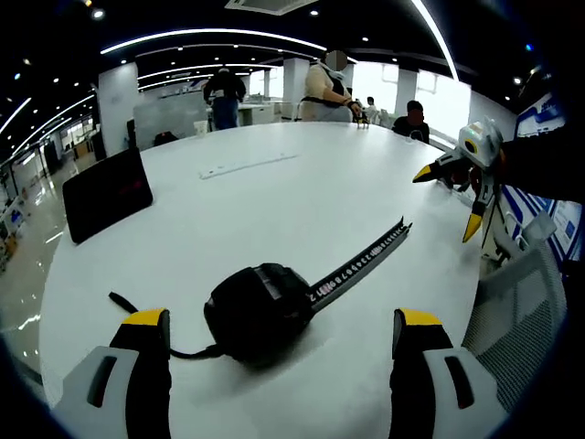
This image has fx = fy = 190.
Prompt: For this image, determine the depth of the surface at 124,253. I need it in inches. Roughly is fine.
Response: about 9 inches

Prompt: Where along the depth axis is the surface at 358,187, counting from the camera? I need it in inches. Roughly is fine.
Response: about 17 inches

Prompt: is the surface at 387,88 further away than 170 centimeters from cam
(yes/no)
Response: yes

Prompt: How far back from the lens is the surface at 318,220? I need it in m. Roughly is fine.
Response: about 0.33 meters

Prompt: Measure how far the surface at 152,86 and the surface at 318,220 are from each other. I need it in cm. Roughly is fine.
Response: about 698 centimeters

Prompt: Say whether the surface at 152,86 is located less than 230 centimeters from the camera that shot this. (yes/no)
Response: no

